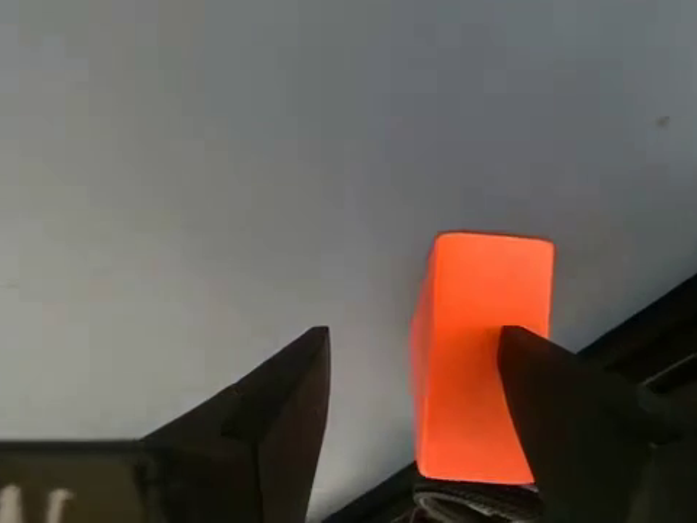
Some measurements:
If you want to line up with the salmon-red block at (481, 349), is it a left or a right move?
right
